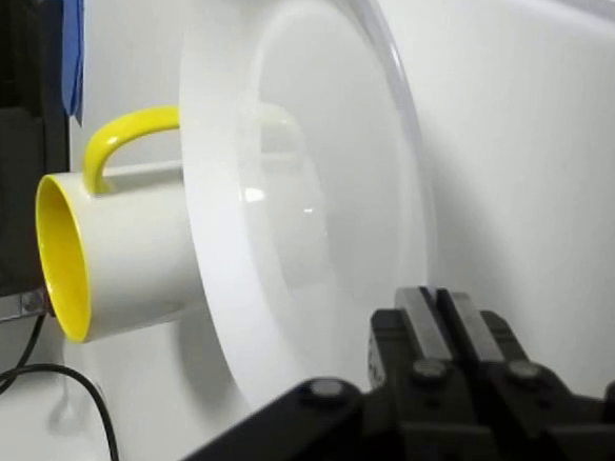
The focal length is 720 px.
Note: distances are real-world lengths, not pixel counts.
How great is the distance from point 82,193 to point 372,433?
0.239 m

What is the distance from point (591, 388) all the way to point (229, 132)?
0.160 m

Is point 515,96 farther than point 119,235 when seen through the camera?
No

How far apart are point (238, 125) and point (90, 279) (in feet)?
0.307

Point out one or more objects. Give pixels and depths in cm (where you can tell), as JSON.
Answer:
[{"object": "yellow-lined mug", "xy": [134, 241], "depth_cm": 31.6}, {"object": "white plate", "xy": [336, 136]}]

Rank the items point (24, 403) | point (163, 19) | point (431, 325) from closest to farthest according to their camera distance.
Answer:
point (431, 325), point (163, 19), point (24, 403)

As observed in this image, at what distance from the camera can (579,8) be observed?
0.680 ft

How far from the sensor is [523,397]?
118 millimetres

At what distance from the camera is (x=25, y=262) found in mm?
687

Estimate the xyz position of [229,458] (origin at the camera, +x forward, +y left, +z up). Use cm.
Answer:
(10.1, 1.1, -3.2)

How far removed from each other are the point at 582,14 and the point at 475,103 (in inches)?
1.82

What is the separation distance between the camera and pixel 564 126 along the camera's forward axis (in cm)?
21.4

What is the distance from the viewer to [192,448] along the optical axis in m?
0.510

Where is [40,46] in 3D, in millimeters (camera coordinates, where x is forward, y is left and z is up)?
(600, 222, 153)

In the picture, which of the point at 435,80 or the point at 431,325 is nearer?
the point at 431,325

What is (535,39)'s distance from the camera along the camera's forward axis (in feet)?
0.713

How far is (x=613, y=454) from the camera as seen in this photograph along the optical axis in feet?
0.318

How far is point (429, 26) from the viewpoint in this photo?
0.254m
